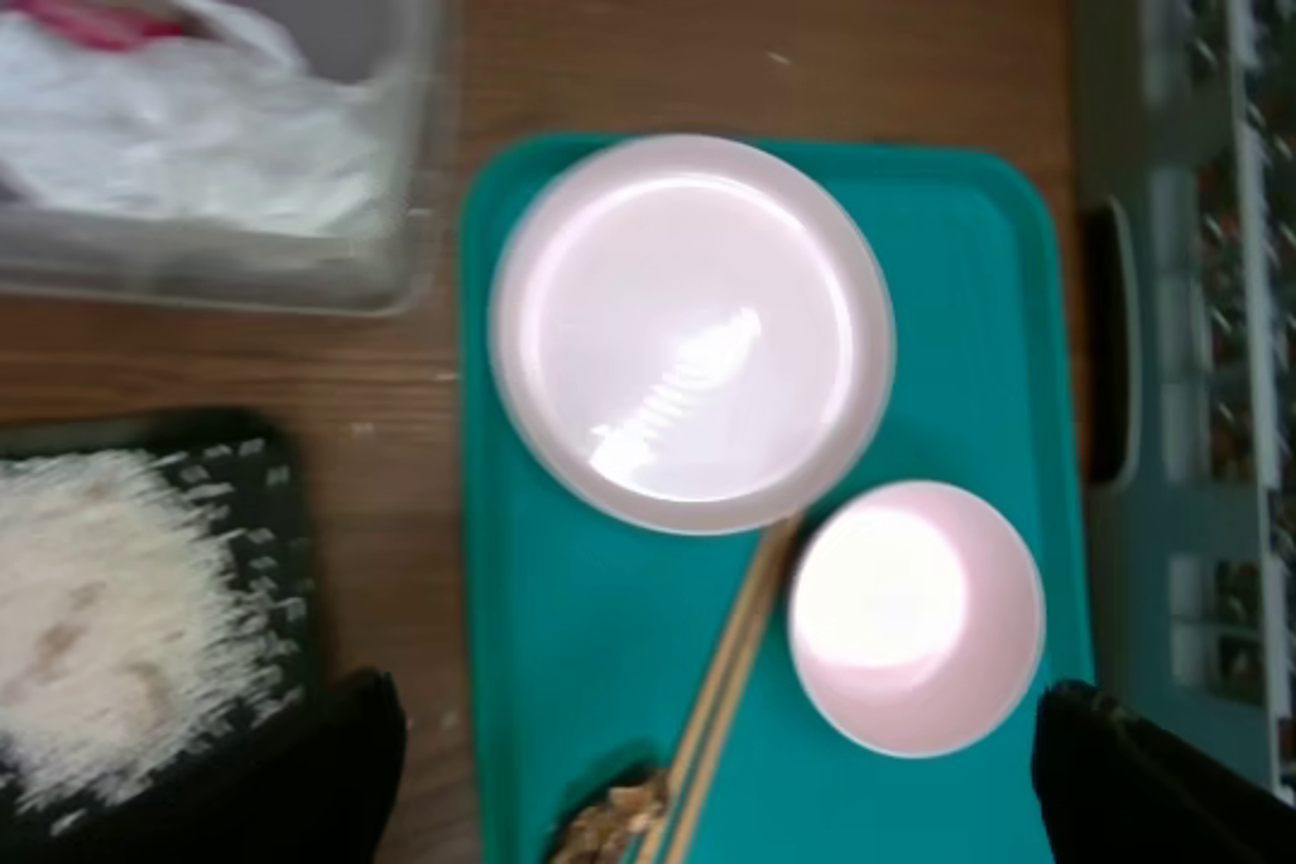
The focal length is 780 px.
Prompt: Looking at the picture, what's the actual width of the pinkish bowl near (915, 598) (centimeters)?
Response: around 11.7 cm

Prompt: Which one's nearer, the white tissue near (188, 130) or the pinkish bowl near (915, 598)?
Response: the white tissue

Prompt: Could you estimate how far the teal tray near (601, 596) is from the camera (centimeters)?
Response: around 35.9 cm

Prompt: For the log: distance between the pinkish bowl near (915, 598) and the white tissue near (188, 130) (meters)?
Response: around 0.380 m

